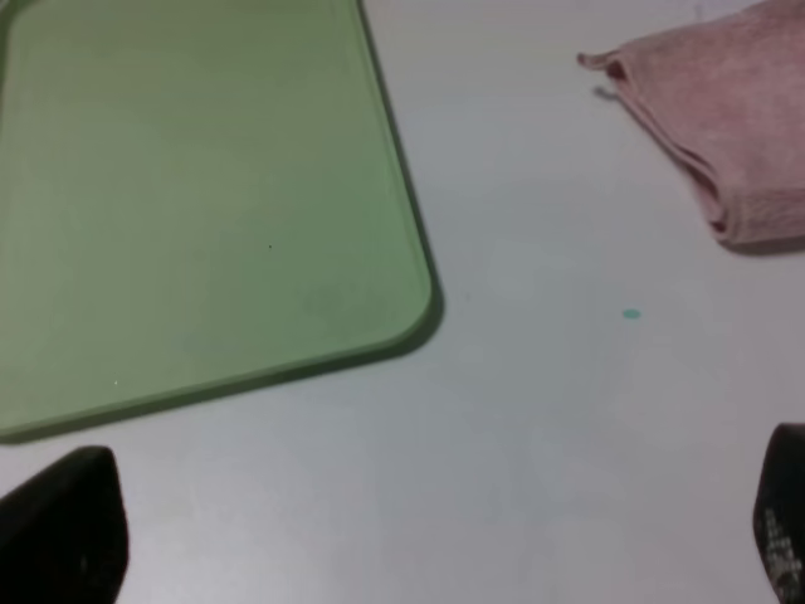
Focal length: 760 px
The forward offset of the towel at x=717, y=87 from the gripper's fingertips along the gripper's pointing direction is 36.5 centimeters.
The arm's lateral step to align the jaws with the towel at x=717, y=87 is 18.0 centimeters to the right.
